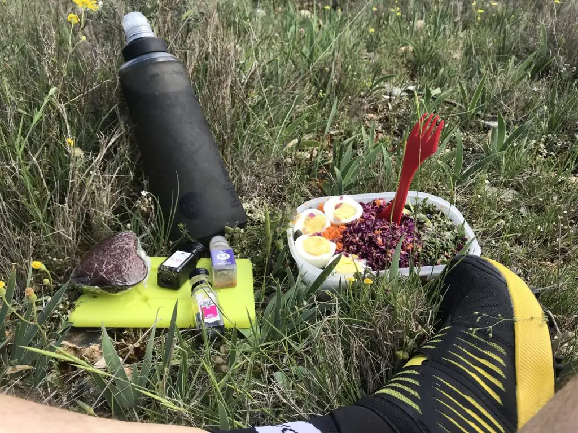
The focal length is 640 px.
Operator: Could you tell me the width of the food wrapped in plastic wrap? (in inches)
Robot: approx. 2 in
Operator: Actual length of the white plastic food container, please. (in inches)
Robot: approx. 8 in
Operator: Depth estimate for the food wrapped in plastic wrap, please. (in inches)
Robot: approx. 27 in
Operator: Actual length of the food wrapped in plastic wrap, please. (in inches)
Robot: approx. 3 in
